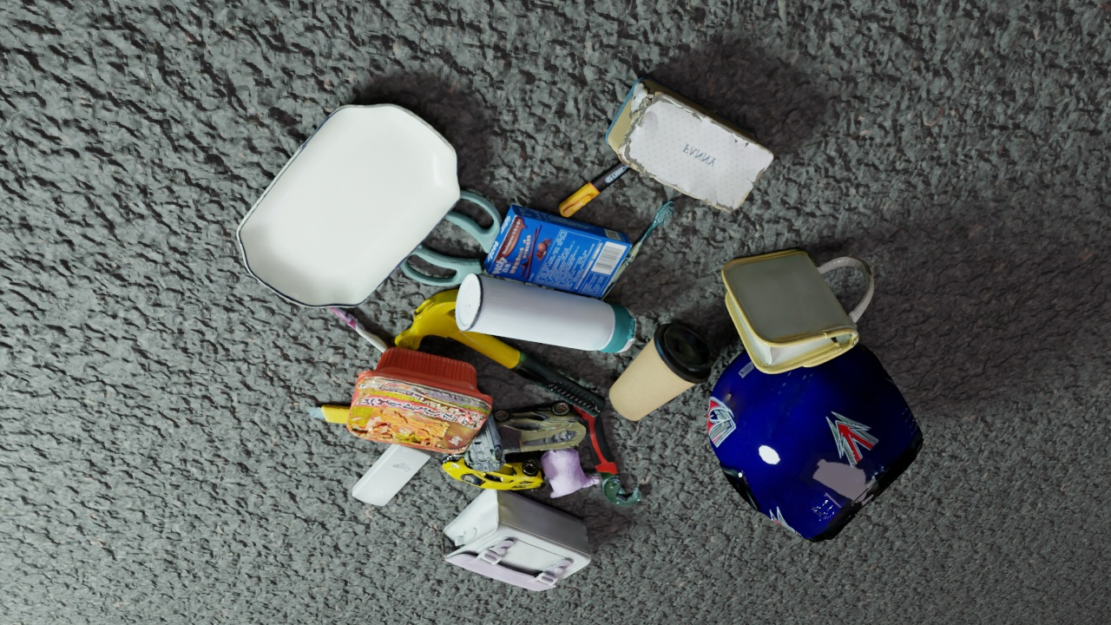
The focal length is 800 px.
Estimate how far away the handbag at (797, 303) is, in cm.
96.7
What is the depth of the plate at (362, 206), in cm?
85.2
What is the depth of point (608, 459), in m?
1.203
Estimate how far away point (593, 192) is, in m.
0.889
